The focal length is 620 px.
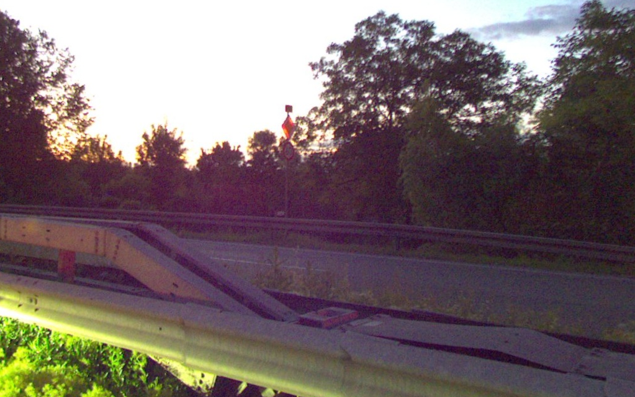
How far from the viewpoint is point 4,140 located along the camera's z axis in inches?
1344

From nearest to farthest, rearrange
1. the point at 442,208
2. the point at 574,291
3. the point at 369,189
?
the point at 574,291, the point at 442,208, the point at 369,189

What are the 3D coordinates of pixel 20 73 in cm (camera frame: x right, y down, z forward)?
(-1629, -667, 3175)

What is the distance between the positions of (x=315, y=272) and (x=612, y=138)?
1116cm

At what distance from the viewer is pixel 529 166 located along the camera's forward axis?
18678mm

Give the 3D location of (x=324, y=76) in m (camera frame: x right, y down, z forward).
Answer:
(0.34, -7.05, 37.12)

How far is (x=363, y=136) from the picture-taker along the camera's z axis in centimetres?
3268

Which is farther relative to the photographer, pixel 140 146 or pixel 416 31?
pixel 140 146

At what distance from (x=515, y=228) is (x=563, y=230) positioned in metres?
1.21

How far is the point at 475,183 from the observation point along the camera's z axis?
64.2 feet

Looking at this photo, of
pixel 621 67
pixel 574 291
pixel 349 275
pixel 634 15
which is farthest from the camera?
pixel 621 67

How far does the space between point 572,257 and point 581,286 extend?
225 inches

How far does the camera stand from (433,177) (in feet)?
69.6

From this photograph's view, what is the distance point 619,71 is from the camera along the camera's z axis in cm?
1688

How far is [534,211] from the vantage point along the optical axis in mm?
18061

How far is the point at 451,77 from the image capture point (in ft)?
110

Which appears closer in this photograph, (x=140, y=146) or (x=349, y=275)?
(x=349, y=275)

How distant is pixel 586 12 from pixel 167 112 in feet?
102

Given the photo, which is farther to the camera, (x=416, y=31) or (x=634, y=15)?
(x=416, y=31)

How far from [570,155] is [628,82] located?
2.82m

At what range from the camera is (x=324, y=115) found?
124 feet

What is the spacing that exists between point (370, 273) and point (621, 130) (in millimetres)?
9000

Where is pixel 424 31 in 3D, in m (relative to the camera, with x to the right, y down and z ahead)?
(5.60, -8.71, 34.18)
